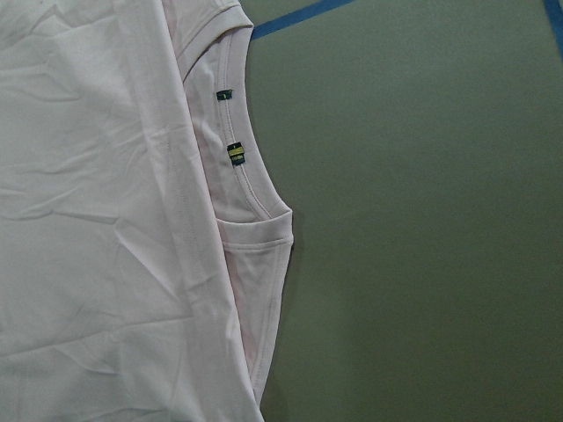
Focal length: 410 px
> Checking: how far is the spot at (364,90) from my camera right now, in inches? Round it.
12 inches
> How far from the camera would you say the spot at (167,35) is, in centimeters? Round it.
34 centimeters
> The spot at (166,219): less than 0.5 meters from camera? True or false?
true
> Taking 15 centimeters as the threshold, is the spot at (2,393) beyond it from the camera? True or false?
true
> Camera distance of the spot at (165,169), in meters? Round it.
0.33 meters
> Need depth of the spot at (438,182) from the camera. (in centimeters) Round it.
28 centimeters
